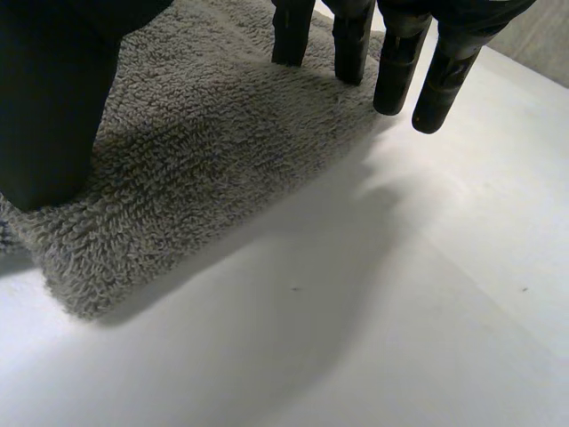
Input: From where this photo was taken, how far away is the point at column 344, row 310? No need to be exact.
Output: Roughly 0.13m.
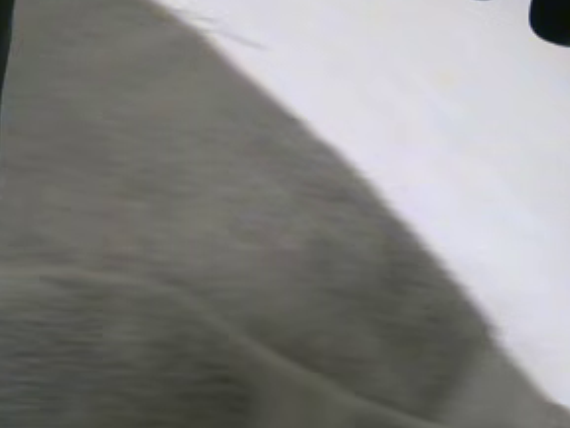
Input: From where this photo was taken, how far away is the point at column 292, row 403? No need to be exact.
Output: Roughly 0.27m.
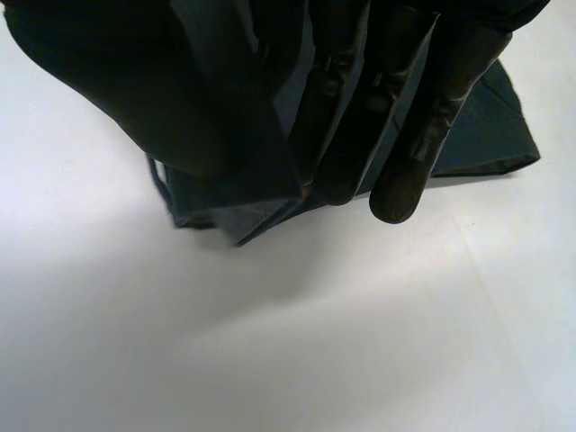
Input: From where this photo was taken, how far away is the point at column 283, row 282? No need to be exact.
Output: Roughly 0.21m.
